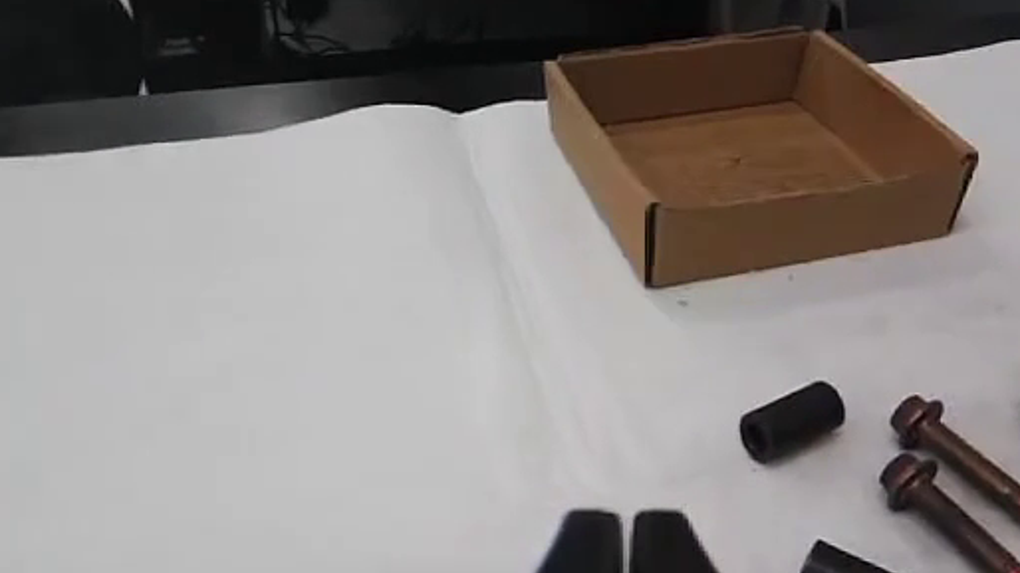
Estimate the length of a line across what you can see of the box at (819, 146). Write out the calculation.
Actual size: about 16.8 cm
Endpoints: (575, 176), (952, 130)
Apparent size = sqrt((952 - 575)^2 + (176 - 130)^2) = 380 px
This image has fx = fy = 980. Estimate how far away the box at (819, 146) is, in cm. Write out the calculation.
Depth = focal length * actual size / apparent size = 980 * 16.8 / 380 = 43.3 cm
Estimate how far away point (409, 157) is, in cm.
47.9
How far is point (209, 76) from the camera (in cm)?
147.1
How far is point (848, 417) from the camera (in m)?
0.340
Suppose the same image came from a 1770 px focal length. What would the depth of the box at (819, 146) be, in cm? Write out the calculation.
Depth = focal length * actual size / apparent size = 1770 * 16.8 / 380 = 78.3 cm
